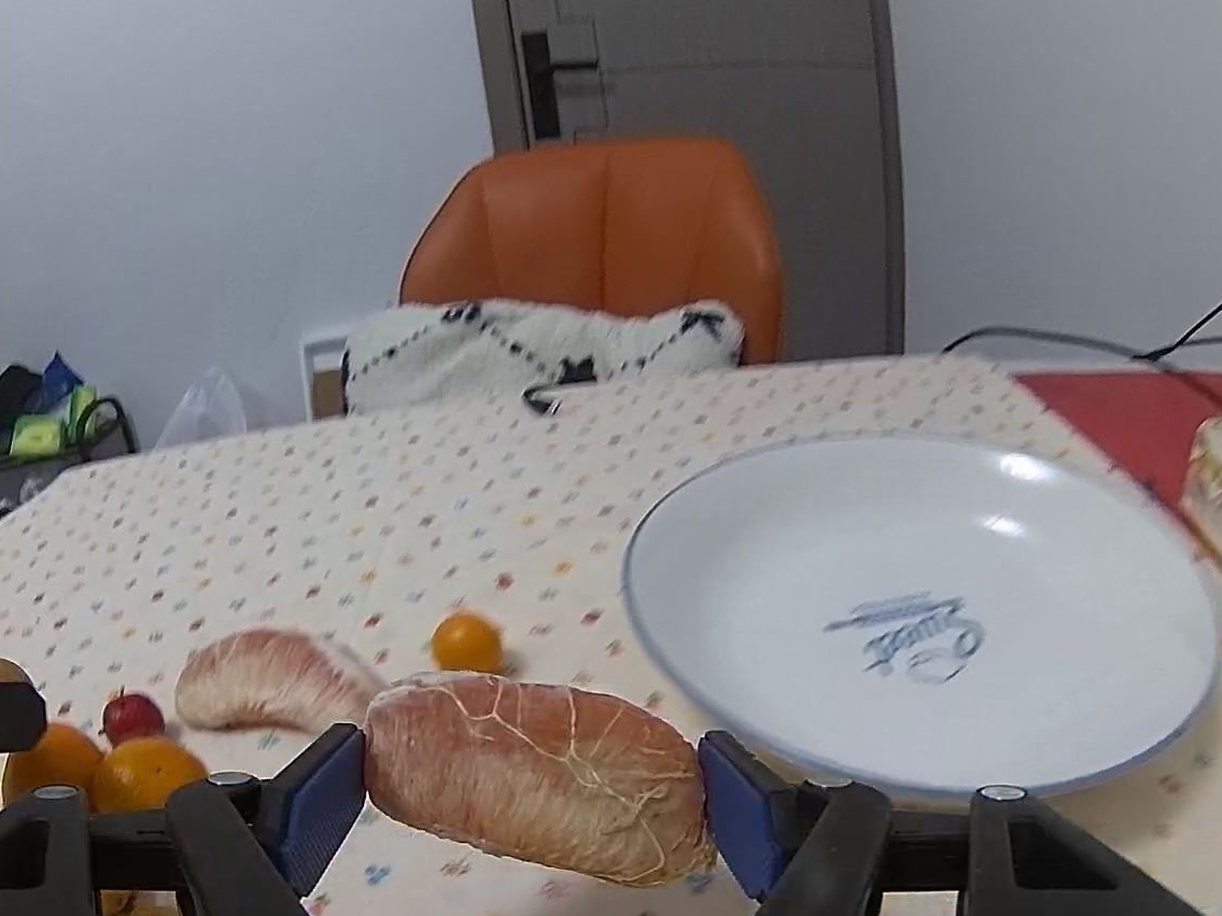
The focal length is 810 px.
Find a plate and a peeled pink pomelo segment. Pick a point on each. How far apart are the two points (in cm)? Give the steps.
Plate: pixel (902, 612), depth ≈ 27.5 cm
Peeled pink pomelo segment: pixel (544, 773), depth ≈ 12.4 cm
Difference across the image ≈ 13.5 cm
Depth difference = 27.5 - 12.4 = 15.1 cm
Distance = √(difference across the image² + depth difference²) = √(13.5² + 15.1²) = 20.3 cm
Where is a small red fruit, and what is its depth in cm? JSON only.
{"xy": [131, 715], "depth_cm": 26.2}
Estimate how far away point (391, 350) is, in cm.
91.7
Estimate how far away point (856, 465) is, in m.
0.325
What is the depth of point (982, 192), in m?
1.212
